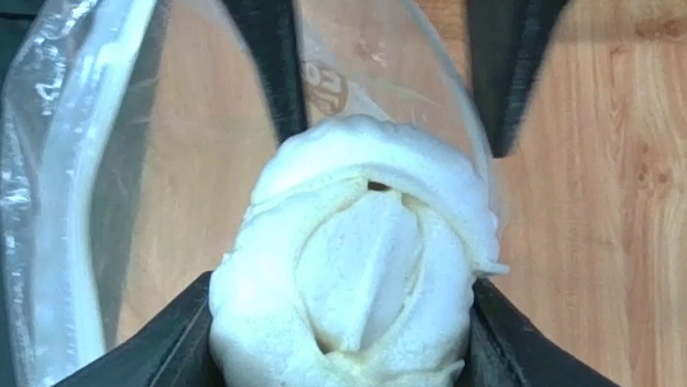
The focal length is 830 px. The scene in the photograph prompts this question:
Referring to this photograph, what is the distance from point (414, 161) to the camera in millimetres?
121

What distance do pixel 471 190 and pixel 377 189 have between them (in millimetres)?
15

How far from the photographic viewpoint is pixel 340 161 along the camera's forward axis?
0.396 ft

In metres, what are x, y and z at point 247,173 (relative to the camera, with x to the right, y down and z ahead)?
(-0.052, -0.011, 0.444)

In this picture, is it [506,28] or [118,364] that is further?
[506,28]

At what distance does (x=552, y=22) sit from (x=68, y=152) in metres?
0.107

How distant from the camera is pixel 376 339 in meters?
0.114

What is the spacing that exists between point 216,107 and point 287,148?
1.109 ft

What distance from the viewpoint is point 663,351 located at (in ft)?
1.353

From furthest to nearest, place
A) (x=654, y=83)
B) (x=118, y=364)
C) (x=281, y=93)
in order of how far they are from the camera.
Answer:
(x=654, y=83) > (x=281, y=93) > (x=118, y=364)

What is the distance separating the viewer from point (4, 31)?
46.6cm

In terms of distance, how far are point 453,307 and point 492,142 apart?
0.216ft

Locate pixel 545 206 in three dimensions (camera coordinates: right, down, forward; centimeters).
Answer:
(10.7, 0.7, 43.7)

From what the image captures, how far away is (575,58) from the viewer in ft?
1.529

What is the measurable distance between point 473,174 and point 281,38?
0.132ft

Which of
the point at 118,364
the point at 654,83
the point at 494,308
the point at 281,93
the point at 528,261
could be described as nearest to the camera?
the point at 118,364

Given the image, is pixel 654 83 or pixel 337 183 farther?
pixel 654 83

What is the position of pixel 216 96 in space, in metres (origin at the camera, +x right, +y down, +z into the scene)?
(-0.071, -0.054, 0.459)

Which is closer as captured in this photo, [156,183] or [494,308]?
[494,308]

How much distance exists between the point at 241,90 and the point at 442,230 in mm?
355

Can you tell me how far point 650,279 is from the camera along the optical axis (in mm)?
425

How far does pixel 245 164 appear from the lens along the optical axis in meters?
0.445

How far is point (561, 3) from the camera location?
0.482ft
